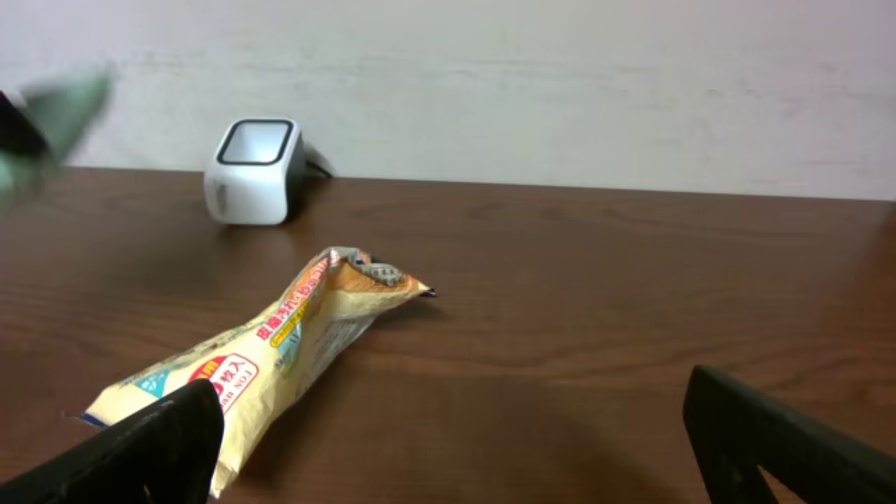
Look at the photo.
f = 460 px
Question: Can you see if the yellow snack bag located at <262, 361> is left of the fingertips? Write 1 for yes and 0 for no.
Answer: 1

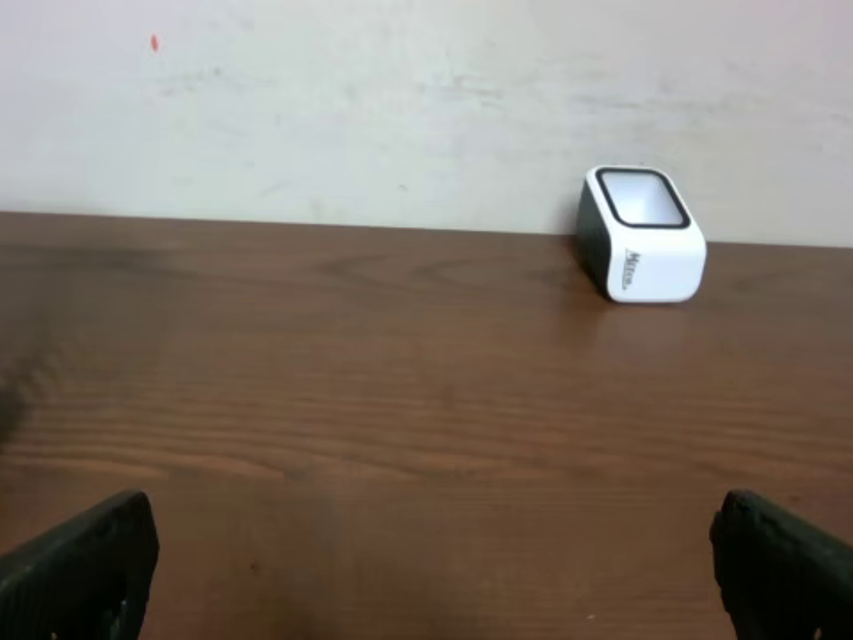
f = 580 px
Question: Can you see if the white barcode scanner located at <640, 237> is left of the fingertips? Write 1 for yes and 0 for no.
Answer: 0

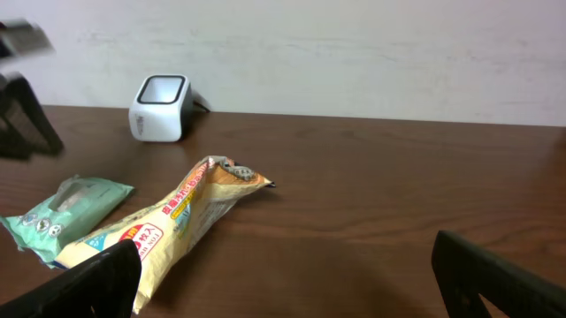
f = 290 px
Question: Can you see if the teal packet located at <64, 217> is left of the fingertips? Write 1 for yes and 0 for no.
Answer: 1

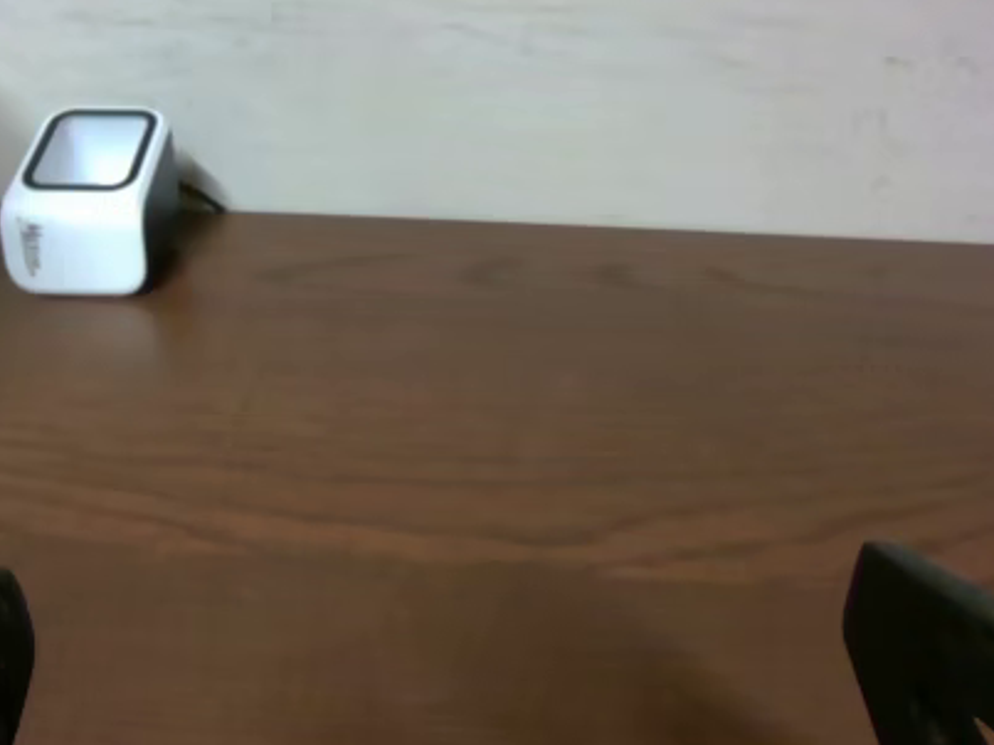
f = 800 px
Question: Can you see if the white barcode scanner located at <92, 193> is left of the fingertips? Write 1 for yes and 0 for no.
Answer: 1

